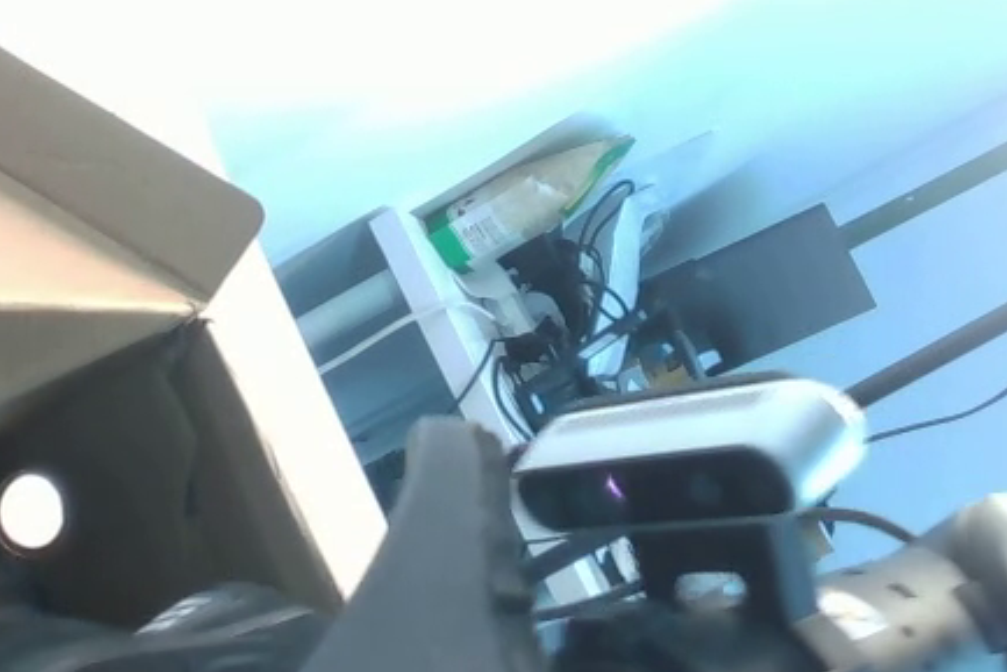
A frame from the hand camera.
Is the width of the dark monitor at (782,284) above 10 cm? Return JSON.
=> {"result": true}
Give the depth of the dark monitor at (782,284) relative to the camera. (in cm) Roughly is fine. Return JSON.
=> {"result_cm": 211}
